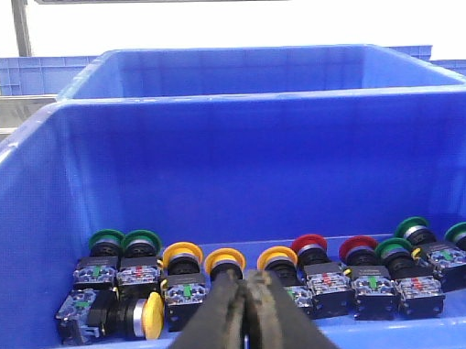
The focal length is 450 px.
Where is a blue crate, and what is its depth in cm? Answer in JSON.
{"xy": [121, 73], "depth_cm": 70.7}
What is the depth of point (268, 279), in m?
0.111
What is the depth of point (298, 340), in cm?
8.0
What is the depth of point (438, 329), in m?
0.168
